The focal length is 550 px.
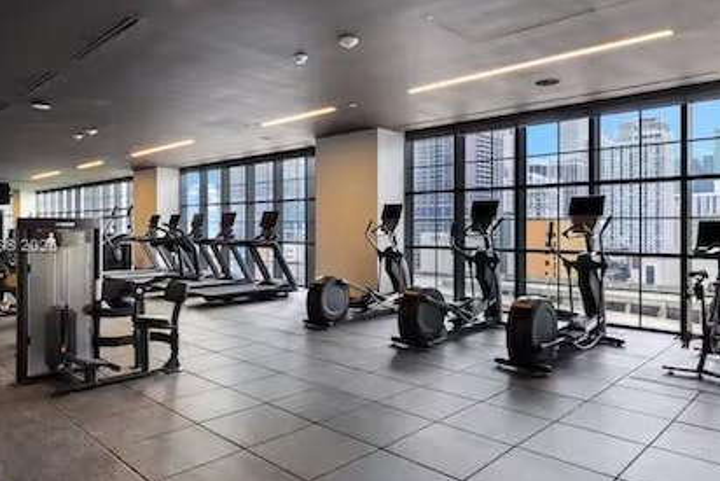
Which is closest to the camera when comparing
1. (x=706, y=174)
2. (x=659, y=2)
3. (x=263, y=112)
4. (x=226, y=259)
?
(x=659, y=2)

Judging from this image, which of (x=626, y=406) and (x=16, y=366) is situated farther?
(x=16, y=366)

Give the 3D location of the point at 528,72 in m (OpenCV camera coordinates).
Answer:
(1.90, -1.88, 6.11)

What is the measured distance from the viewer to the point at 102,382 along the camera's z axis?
4.84m

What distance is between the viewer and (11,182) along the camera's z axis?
63.4ft

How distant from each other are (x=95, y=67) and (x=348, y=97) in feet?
9.83

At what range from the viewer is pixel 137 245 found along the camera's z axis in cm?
1704

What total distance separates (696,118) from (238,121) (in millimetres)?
6585

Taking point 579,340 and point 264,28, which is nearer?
point 264,28

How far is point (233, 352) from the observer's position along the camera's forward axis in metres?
6.19

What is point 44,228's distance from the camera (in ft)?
16.3

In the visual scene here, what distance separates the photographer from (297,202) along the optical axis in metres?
12.7

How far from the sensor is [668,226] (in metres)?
7.09

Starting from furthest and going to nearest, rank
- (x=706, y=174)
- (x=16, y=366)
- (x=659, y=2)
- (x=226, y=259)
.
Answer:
(x=226, y=259)
(x=706, y=174)
(x=16, y=366)
(x=659, y=2)

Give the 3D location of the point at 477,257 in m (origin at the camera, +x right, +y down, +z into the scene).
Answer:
(1.60, 0.24, 7.36)

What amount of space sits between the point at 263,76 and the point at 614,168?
4.89 meters

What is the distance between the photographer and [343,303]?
796 centimetres

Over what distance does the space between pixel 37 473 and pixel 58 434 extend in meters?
0.63

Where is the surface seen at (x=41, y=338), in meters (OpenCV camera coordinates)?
(-2.92, 0.90, 5.11)

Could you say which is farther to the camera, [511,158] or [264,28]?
[511,158]

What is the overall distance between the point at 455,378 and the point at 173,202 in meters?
12.3

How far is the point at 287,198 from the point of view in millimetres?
12940

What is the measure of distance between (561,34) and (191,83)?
4238 millimetres
